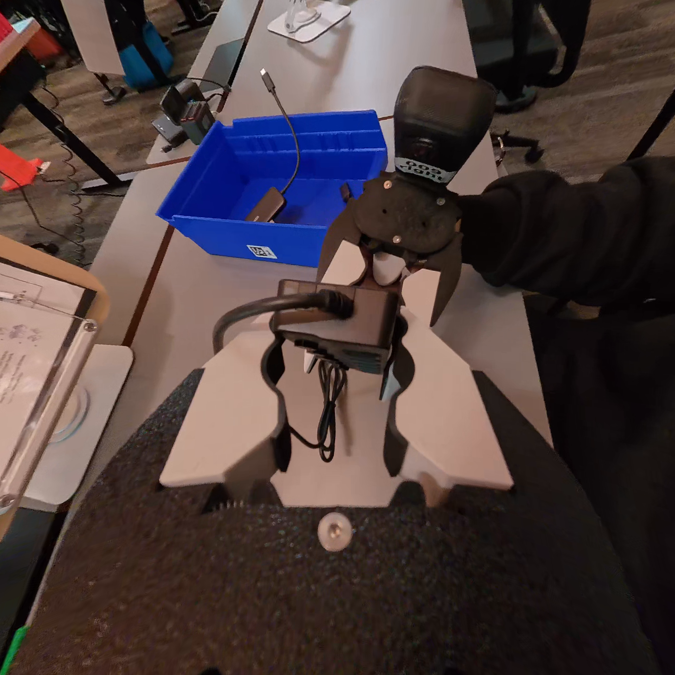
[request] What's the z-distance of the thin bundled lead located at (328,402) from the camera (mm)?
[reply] About 335 mm.
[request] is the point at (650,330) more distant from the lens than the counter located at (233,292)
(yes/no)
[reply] No
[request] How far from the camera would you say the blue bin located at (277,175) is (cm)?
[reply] Around 53.5 cm.
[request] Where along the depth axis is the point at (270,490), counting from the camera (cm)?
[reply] I'd say 6.0 cm.
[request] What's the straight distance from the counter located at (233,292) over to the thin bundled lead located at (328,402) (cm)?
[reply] Best guess: 25.0 cm.
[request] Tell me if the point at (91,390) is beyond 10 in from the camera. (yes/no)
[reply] Yes
